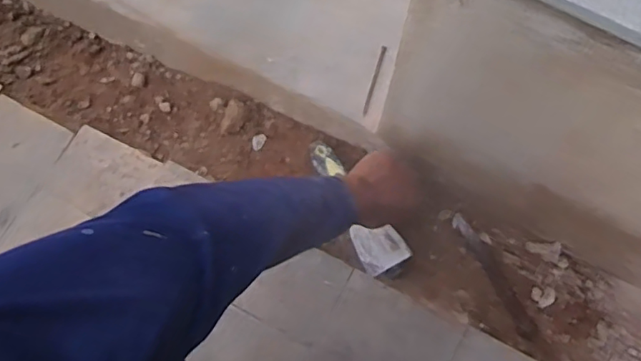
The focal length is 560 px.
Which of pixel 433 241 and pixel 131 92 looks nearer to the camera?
pixel 433 241

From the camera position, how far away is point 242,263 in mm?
384

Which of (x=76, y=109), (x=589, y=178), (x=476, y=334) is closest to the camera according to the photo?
(x=589, y=178)

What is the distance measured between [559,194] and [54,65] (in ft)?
2.527

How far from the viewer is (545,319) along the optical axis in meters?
0.687

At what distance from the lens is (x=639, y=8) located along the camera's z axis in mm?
346

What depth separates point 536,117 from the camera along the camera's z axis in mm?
504

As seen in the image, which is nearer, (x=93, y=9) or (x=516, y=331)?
(x=516, y=331)

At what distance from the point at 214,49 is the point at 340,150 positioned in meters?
0.220

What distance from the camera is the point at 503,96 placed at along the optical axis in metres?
0.506

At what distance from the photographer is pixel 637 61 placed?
37.8 centimetres

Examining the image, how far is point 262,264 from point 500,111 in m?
0.270

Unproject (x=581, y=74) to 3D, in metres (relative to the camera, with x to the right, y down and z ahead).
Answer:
(0.197, -0.080, 0.425)

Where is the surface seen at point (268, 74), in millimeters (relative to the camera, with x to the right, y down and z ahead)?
(-68, -139, 735)

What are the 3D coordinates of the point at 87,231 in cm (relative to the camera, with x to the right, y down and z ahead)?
(-12.9, 2.8, 31.3)

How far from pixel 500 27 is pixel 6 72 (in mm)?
783

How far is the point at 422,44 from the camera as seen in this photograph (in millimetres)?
487

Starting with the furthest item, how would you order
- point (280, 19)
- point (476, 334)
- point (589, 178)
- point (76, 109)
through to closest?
1. point (76, 109)
2. point (280, 19)
3. point (476, 334)
4. point (589, 178)

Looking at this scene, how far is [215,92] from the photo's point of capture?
82.7cm

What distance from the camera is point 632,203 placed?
538 mm

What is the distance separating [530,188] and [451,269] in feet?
0.522

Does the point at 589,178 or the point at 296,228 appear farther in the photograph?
the point at 589,178

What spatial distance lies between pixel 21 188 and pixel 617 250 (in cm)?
77.7
